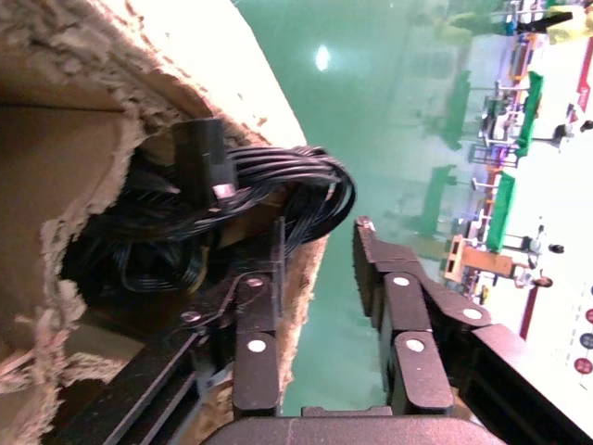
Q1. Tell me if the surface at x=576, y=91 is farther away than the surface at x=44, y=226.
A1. Yes.

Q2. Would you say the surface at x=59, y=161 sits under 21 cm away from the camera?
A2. Yes.

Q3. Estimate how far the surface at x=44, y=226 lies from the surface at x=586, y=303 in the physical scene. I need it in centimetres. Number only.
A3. 729.5

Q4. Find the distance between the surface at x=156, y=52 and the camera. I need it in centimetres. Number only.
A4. 9.9

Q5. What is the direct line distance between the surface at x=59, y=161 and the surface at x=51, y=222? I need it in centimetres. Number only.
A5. 2.0

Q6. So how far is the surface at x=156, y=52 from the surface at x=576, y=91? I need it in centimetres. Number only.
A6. 720.2

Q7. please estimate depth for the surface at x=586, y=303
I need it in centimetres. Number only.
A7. 587.1

